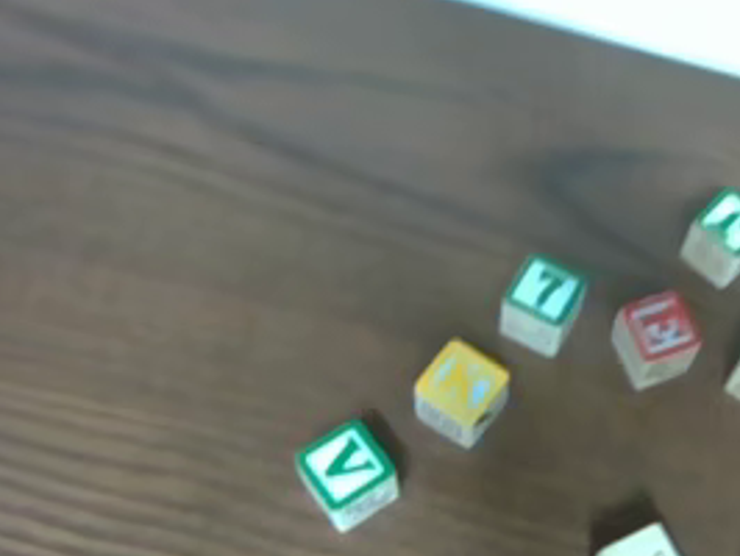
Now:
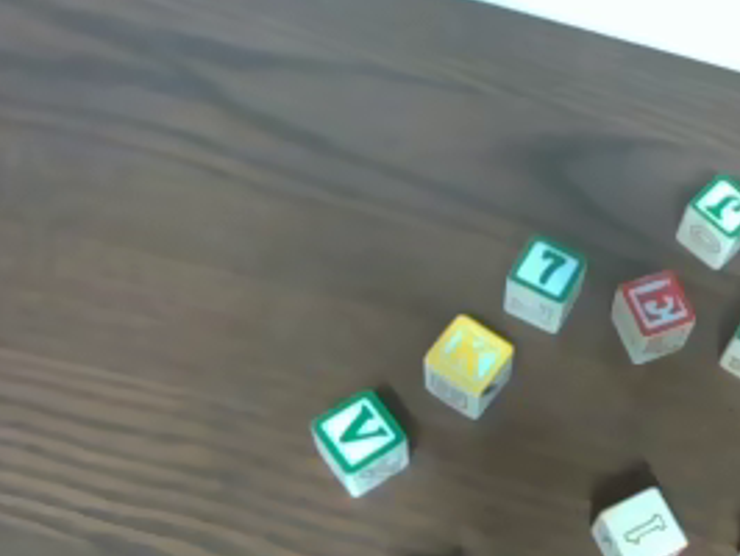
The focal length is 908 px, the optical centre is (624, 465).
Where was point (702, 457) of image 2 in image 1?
[707, 488]
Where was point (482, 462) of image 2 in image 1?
[476, 495]
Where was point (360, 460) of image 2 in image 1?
[346, 495]
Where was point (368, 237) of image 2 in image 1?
[358, 256]
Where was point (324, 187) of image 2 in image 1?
[312, 203]
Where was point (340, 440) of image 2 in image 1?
[326, 474]
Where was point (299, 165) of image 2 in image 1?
[286, 179]
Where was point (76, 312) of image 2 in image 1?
[51, 336]
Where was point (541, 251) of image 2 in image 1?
[538, 270]
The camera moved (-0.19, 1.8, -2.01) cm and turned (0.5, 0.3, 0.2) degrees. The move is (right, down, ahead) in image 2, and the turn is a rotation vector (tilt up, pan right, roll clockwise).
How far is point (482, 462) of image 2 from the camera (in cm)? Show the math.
Same point in image 1: (476, 495)
Lens distortion: small
With the camera's turn undone = (476, 495) rotated by (-0.5, -0.3, -0.2) degrees = (471, 503)
Disparity in y = 503 - 462 = 41 px
Pixels from centre = 503 - 465 = 38 px
Depth = (focal length * move down - pixels from centre * move ahead) / disparity = (908 * 1.8 - 38 * (-2.01)) / 41 = (1634.4 - (-76.38)) / 41 = 1710.78 / 41 = 41.7 cm
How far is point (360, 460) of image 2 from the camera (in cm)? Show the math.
Same point in image 1: (346, 495)
Lens distortion: small
With the camera's turn undone = (346, 495) rotated by (-0.5, -0.3, -0.2) degrees = (341, 504)
Disparity in y = 504 - 460 = 44 px
Pixels from centre = 504 - 465 = 39 px
Depth = (focal length * move down - pixels from centre * move ahead) / disparity = (908 * 1.8 - 39 * (-2.01)) / 44 = (1634.4 - (-78.39)) / 44 = 1712.79 / 44 = 38.9 cm
